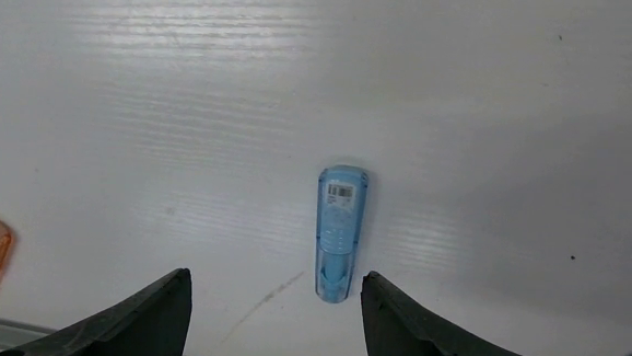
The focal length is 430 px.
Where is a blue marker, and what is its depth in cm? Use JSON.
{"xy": [341, 183], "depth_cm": 23.0}
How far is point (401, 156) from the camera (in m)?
0.229
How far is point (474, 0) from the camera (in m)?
0.194
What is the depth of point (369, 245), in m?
0.254
